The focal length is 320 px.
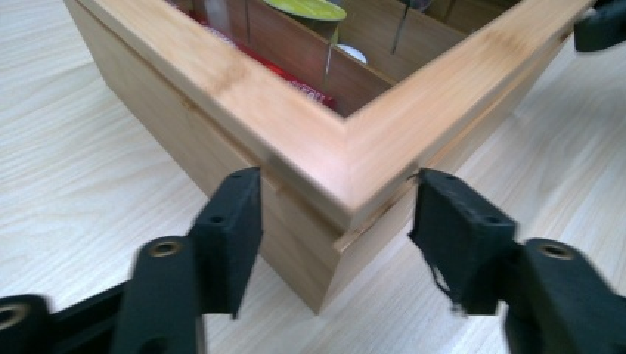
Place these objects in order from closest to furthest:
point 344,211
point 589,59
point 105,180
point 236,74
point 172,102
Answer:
point 344,211, point 236,74, point 172,102, point 105,180, point 589,59

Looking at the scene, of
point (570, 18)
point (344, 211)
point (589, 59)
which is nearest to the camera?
point (344, 211)

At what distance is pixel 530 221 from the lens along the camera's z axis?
0.651 ft

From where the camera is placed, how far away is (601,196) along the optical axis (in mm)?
215

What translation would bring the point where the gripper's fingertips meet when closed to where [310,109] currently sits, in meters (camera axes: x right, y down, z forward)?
(-0.010, -0.027, -0.020)

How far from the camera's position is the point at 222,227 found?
0.069m

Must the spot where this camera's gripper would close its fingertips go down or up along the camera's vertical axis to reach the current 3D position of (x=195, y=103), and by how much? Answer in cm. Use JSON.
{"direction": "up", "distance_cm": 3.3}

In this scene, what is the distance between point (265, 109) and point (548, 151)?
9.42 inches

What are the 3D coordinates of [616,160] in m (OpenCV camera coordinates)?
(0.226, -0.013, 0.238)

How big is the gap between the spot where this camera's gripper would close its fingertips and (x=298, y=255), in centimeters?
3.1

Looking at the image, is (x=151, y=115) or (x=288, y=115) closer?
(x=288, y=115)

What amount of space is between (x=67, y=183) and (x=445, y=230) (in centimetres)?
20.9

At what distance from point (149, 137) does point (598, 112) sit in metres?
0.358

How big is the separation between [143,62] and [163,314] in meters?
0.124

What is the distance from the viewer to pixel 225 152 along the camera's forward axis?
4.47 inches

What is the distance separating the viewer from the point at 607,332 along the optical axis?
48mm

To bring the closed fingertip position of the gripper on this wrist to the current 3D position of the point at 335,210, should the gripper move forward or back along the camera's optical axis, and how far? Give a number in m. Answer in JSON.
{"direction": "back", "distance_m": 0.035}

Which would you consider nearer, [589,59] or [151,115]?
[151,115]

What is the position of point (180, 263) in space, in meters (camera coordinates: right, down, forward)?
(-0.026, 0.017, 0.063)

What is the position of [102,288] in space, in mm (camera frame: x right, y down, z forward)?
(-103, 54, 155)

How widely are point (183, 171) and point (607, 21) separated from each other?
0.255m

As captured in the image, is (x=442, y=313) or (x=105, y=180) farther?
(x=105, y=180)

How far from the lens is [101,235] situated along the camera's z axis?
0.561 feet

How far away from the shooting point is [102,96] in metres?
0.235

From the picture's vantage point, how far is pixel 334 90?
0.177 m

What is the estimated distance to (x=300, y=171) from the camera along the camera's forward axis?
8.2cm

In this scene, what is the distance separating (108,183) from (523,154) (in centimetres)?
28.1
